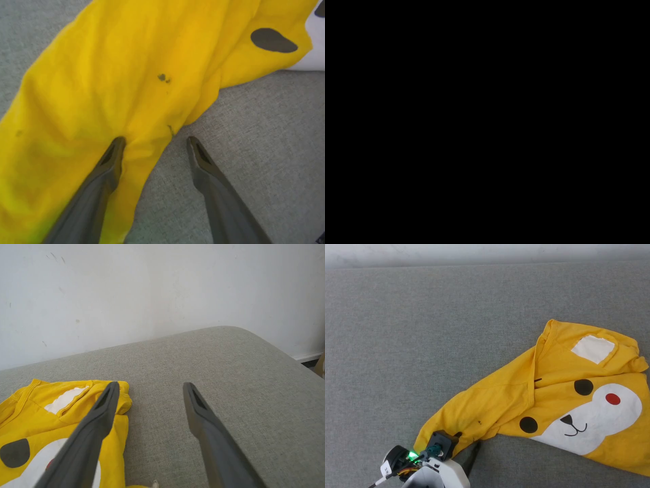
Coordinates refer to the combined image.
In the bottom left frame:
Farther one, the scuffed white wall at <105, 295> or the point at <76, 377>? Looks like the scuffed white wall at <105, 295>.
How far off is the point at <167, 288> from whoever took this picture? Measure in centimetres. That's 45.8 cm.
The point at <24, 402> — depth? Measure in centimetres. The depth is 23.5 cm.
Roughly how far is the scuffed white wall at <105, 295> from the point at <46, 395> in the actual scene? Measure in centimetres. I get 30.4 cm.
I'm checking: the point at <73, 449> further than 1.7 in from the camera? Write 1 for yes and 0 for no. 1
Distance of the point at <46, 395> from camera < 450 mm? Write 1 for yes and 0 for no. 1
